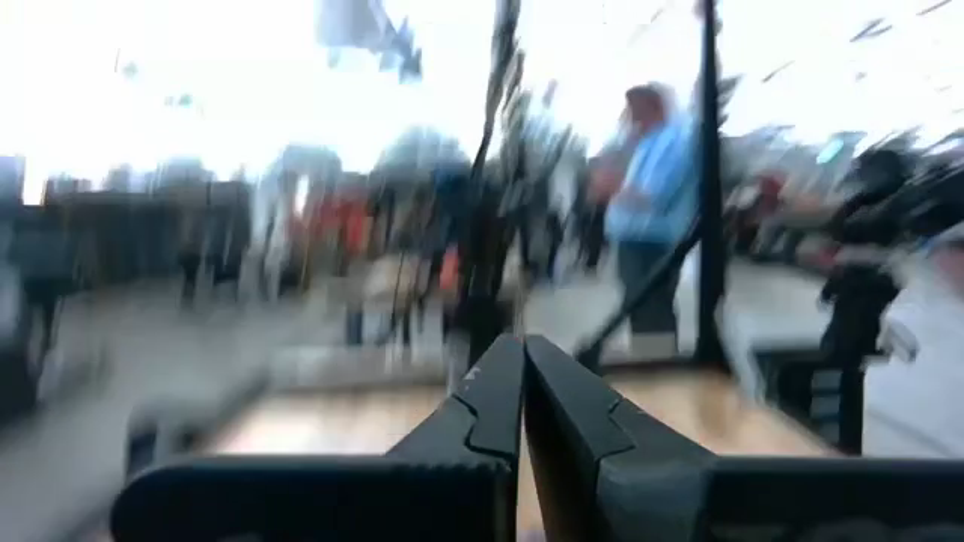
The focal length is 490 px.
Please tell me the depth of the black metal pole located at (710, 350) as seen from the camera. I'd say 799 mm.
